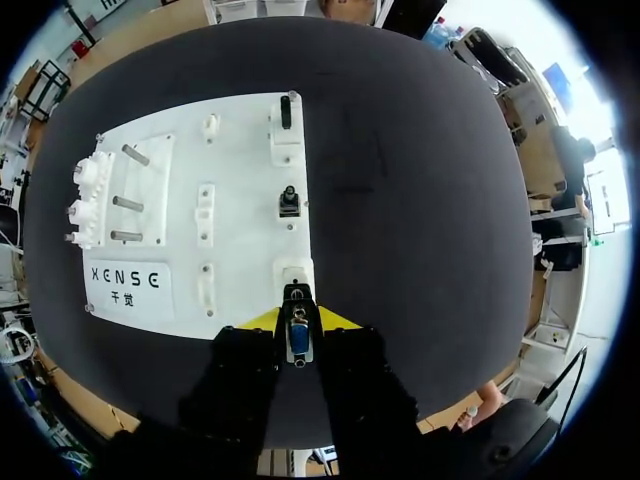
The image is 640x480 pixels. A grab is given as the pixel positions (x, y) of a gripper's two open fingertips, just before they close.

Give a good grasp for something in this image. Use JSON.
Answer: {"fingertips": [[197, 129], [228, 126]]}

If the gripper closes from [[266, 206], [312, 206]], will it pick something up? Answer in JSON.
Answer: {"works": true}

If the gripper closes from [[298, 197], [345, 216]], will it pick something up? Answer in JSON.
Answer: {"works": false, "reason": "finger_hits_object"}

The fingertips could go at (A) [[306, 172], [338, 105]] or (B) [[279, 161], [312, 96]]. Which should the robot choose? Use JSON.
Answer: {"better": "B", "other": "misses"}

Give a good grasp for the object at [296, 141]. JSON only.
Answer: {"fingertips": [[262, 127], [307, 120]]}

